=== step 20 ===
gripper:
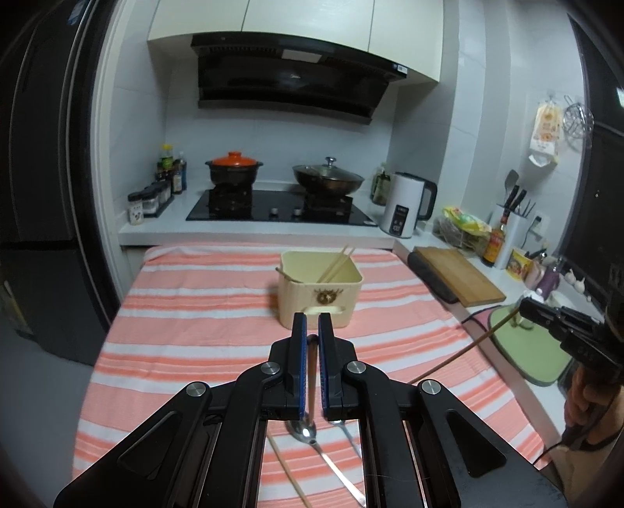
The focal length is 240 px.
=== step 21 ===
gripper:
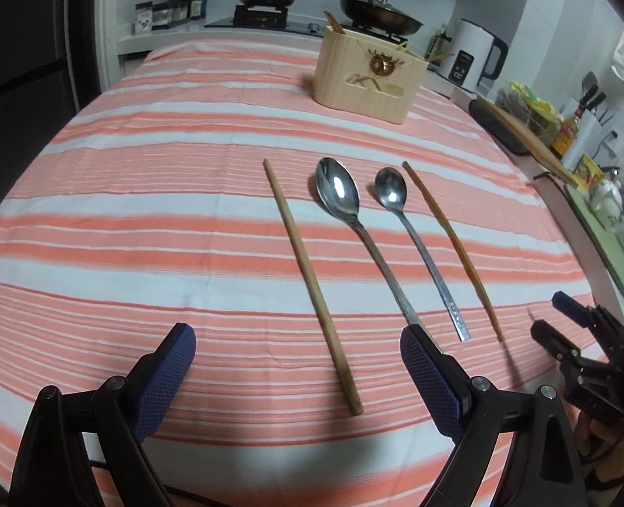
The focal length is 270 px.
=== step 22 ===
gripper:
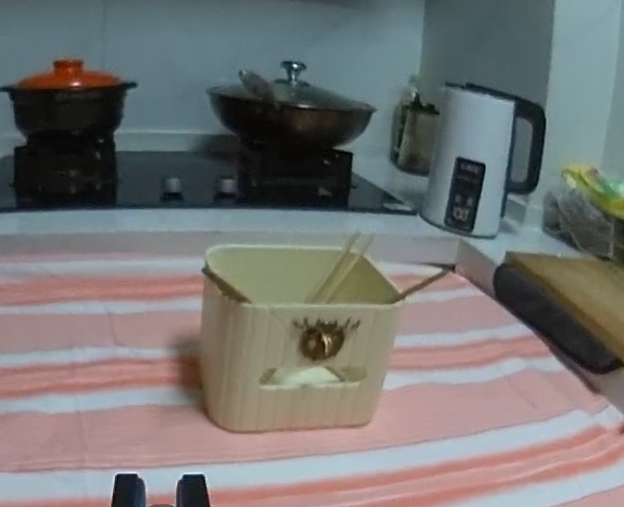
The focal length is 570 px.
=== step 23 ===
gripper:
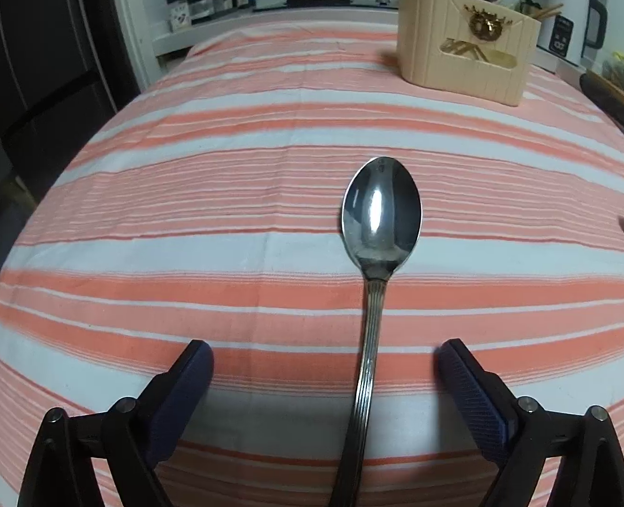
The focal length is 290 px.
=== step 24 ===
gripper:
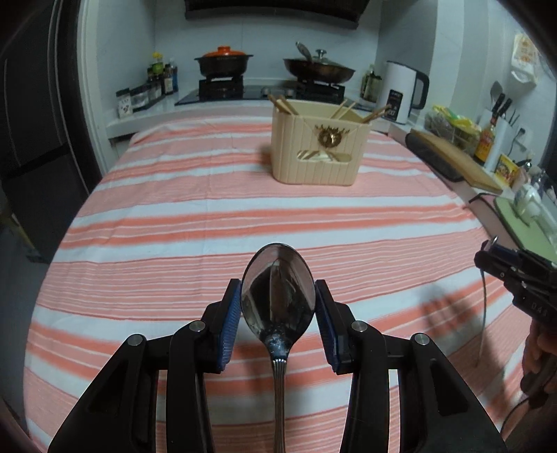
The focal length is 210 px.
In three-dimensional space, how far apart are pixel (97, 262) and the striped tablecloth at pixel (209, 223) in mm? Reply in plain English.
The Euclidean distance from pixel (97, 262) to the striped tablecloth at pixel (209, 223) measures 180 mm.

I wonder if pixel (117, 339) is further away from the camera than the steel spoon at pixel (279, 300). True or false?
True

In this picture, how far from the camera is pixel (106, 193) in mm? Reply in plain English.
The distance from the camera to pixel (106, 193) is 328 mm.

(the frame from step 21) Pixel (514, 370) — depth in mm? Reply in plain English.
Pixel (514, 370) lies at roughly 175 mm from the camera.

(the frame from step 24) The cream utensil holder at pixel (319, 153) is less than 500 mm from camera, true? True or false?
True

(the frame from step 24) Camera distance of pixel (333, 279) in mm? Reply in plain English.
Looking through the camera, pixel (333, 279) is about 242 mm away.

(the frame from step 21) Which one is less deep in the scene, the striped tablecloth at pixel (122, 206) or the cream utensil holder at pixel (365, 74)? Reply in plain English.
Between the cream utensil holder at pixel (365, 74) and the striped tablecloth at pixel (122, 206), the nearer to the camera turns out to be the striped tablecloth.

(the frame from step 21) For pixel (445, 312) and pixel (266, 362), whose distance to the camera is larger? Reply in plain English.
Looking at pixel (445, 312) and pixel (266, 362), the one further back is pixel (445, 312).

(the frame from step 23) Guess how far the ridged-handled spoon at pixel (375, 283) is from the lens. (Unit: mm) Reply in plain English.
The ridged-handled spoon at pixel (375, 283) appears at a camera distance of 127 mm.

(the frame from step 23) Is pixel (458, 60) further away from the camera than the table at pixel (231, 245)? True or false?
True

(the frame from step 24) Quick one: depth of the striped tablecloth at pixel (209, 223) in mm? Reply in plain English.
From the lens, the striped tablecloth at pixel (209, 223) is about 290 mm away.

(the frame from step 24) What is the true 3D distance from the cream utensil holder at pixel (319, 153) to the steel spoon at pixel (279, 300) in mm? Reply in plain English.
The cream utensil holder at pixel (319, 153) and the steel spoon at pixel (279, 300) sit about 294 mm from each other.

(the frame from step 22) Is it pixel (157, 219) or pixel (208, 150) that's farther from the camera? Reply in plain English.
Of pixel (157, 219) and pixel (208, 150), the camera is farther from pixel (208, 150).

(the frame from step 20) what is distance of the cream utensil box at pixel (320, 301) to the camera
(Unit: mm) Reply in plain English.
The cream utensil box at pixel (320, 301) lies at roughly 472 mm from the camera.

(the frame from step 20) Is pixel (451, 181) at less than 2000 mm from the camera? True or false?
True

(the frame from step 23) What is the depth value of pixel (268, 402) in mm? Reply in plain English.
From the lens, pixel (268, 402) is about 101 mm away.

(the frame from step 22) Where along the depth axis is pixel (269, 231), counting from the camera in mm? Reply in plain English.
The range from the camera to pixel (269, 231) is 825 mm.

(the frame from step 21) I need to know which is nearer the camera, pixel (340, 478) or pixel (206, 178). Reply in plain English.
Of pixel (340, 478) and pixel (206, 178), the camera is closer to pixel (340, 478).

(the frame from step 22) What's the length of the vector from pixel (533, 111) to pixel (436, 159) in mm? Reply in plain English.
Measured in 3D, the distance from pixel (533, 111) to pixel (436, 159) is 195 mm.

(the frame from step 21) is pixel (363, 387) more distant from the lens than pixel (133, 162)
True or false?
False

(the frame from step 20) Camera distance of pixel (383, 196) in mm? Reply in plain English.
The distance between the camera and pixel (383, 196) comes out to 1295 mm.

